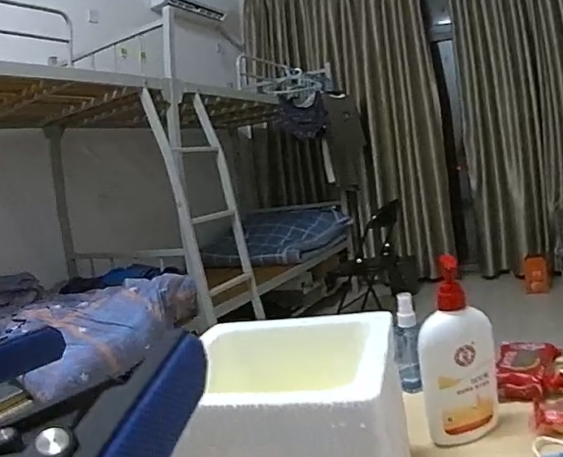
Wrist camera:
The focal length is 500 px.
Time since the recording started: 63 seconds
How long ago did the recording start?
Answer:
63 seconds ago
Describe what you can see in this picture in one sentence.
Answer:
A dorm-like room with metal bunk beds, bedding and long curtains is seen behind a table holding an open white foam box, a pump bottle, a spray bottle and some red packets.
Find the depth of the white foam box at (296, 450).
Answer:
0.29 m
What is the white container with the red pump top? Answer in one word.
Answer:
Bottle
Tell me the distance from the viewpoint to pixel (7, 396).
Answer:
1.39 m
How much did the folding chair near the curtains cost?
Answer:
I can't tell the chair's price from this photo.
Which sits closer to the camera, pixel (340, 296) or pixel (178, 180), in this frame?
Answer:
Pixel (178, 180)
